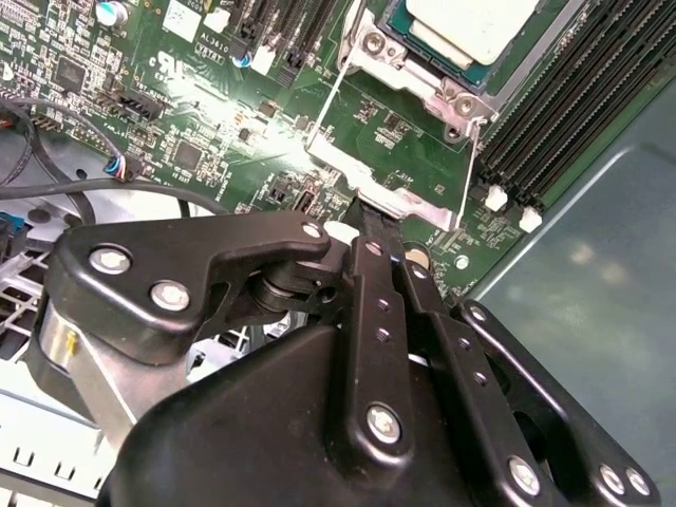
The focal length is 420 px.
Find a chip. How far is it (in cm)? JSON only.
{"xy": [69, 76], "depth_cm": 18.2}
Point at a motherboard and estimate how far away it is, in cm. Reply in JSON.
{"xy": [477, 106], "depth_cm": 17.7}
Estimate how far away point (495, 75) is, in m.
0.173
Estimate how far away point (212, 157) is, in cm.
19.9
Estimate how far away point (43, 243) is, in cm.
21.6
